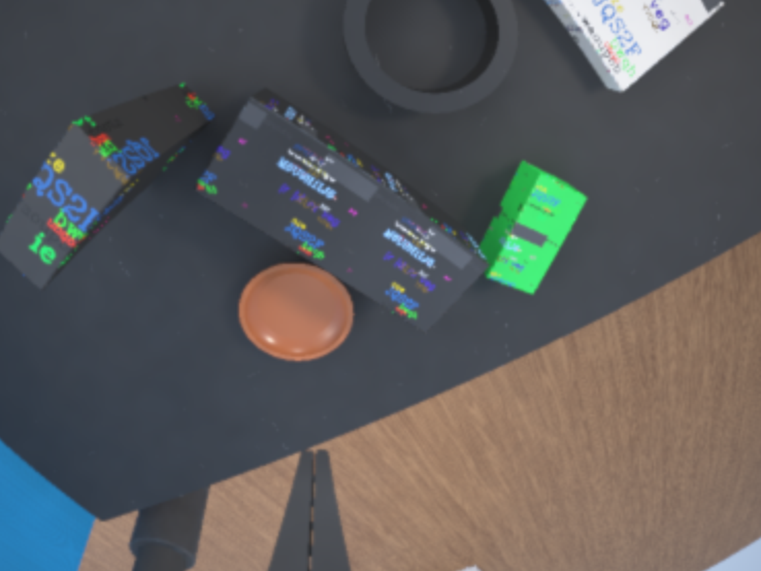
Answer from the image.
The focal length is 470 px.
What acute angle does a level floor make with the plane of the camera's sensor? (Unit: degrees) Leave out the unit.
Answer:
29
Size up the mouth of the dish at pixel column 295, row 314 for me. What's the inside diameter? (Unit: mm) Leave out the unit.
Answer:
74
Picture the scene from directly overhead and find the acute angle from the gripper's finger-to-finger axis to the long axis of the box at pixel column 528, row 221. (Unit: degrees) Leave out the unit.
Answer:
69
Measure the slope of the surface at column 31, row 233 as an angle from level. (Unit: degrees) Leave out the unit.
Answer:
0
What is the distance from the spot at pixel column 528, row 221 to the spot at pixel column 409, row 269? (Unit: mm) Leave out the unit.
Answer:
87
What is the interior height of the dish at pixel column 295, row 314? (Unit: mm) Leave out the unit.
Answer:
10
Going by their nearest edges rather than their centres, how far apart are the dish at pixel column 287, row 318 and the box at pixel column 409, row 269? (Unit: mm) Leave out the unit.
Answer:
19
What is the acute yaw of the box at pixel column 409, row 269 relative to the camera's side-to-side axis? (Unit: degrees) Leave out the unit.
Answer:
38
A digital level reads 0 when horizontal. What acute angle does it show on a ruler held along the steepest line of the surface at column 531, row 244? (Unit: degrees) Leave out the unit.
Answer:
0
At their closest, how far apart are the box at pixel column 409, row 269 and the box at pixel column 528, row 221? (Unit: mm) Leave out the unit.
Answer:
16
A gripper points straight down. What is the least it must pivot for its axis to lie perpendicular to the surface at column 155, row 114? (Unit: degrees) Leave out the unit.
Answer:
90
